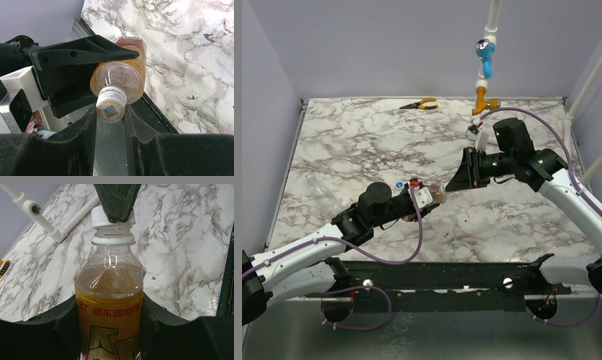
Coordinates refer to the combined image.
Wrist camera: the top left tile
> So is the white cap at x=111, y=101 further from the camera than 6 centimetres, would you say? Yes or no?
yes
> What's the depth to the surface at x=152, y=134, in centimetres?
7.3 centimetres
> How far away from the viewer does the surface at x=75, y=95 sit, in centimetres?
21.2 centimetres
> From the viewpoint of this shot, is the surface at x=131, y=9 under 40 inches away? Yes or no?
yes
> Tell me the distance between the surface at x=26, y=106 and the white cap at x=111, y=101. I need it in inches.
4.6 inches
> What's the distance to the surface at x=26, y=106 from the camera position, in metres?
0.177 metres
